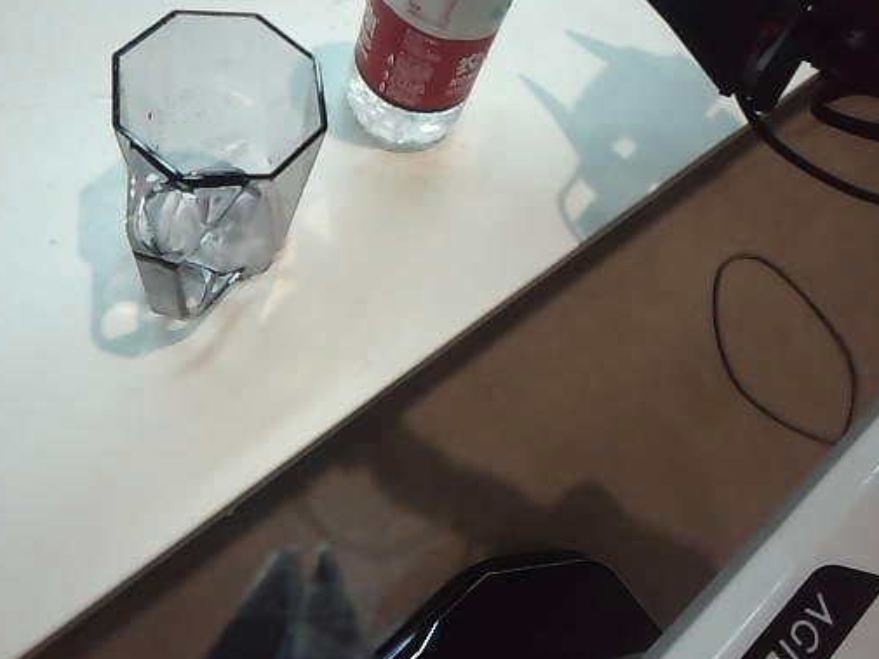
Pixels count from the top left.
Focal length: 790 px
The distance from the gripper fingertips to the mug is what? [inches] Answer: 13 in
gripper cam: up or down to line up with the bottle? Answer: up
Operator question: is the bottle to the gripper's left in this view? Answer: no
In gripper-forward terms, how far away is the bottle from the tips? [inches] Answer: 11 in
